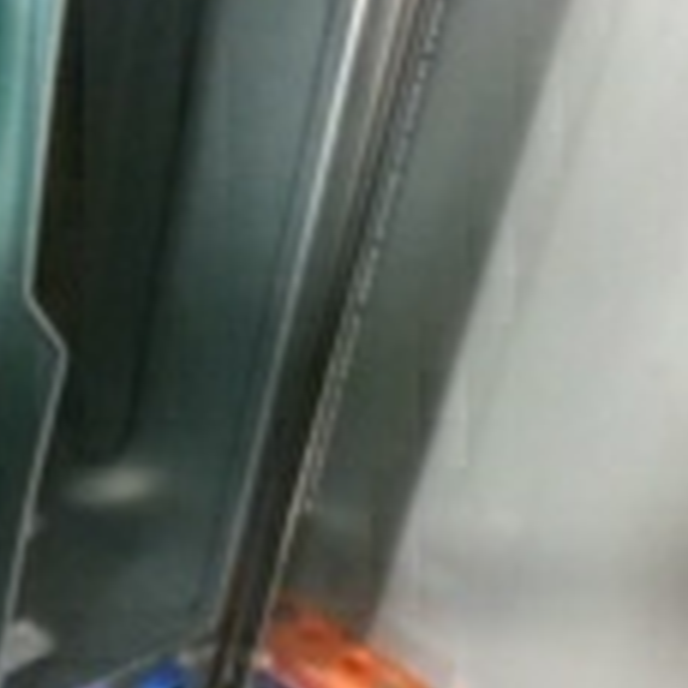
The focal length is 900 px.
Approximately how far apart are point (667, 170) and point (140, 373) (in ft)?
0.456

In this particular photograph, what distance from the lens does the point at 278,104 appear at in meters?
0.204

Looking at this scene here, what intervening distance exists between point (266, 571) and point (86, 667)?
46mm

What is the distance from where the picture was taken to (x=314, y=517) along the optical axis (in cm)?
23.7

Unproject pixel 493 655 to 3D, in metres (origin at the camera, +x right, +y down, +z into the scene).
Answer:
(0.036, 0.074, 0.213)

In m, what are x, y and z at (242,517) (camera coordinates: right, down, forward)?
(-0.025, 0.043, 0.225)

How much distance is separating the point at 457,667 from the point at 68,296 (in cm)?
14.3

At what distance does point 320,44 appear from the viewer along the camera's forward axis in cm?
19.4

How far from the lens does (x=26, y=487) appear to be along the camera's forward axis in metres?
0.171

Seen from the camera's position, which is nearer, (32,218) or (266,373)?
(32,218)

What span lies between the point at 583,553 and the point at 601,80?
0.330 ft

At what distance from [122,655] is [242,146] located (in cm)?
12.3

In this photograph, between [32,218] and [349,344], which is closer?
[32,218]

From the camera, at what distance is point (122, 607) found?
23.3 cm

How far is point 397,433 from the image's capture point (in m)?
0.223

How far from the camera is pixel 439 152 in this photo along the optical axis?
210mm

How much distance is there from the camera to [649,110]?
182 mm

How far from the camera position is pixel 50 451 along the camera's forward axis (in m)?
0.266

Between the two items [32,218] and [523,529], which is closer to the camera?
[32,218]

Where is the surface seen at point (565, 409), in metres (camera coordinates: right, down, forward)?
(0.049, 0.014, 0.197)

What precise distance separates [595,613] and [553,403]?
0.047 meters
